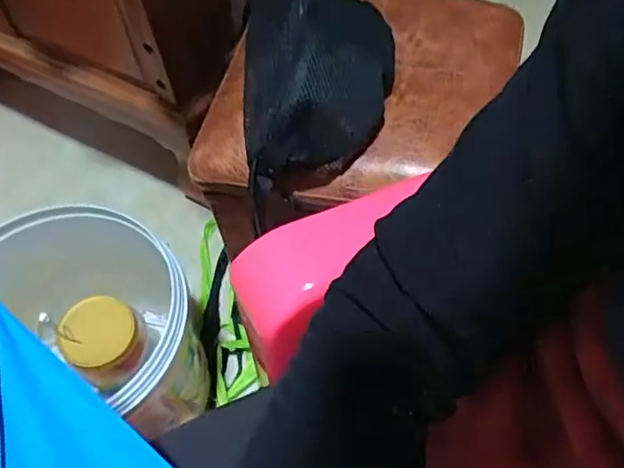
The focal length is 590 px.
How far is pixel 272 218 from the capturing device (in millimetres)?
576

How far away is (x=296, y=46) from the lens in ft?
1.75

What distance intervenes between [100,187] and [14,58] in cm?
23.7

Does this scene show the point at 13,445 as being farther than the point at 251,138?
No

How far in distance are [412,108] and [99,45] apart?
0.39 m

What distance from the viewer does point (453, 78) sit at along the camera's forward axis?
609 millimetres

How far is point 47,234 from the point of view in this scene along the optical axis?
0.68m

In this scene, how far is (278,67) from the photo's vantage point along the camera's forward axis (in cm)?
54.2

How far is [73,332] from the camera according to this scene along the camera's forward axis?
0.69 meters

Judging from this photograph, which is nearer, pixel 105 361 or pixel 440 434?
pixel 440 434

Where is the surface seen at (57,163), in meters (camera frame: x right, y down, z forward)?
(-0.426, -0.117, 1.021)

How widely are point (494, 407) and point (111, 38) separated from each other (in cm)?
62.1

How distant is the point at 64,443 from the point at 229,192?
35.5 centimetres

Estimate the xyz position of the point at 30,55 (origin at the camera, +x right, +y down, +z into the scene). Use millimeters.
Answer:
(-380, -239, 832)

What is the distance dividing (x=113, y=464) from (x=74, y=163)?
0.81 meters

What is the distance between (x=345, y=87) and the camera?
0.56 metres

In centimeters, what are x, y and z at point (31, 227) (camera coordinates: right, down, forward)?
(-31.1, -0.6, 67.3)

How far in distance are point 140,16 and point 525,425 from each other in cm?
56.8

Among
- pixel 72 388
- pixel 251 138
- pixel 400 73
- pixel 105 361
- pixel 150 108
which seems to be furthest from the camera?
pixel 150 108

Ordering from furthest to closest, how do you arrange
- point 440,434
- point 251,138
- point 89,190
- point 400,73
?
point 89,190 → point 400,73 → point 251,138 → point 440,434

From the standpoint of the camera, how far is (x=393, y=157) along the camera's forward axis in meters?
0.57

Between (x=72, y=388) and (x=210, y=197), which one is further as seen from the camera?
(x=210, y=197)

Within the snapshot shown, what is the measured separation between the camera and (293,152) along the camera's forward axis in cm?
54.5
